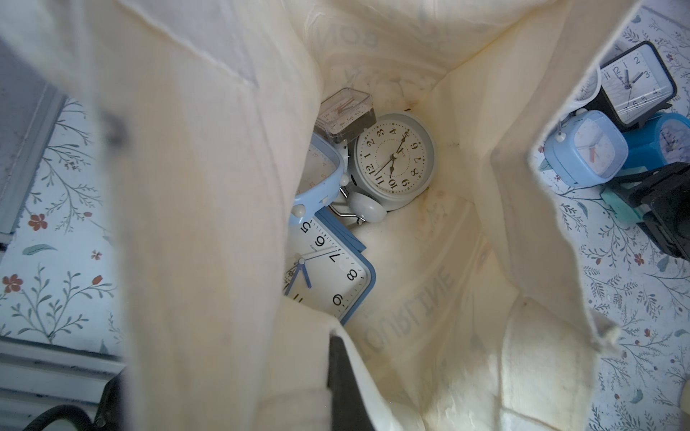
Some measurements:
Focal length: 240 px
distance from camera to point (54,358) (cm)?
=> 25.6
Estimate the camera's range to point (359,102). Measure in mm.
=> 270
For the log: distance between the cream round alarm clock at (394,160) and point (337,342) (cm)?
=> 21.3
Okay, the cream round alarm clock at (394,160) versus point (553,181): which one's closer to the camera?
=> cream round alarm clock at (394,160)
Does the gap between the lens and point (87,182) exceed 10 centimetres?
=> Yes.
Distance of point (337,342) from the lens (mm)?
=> 84
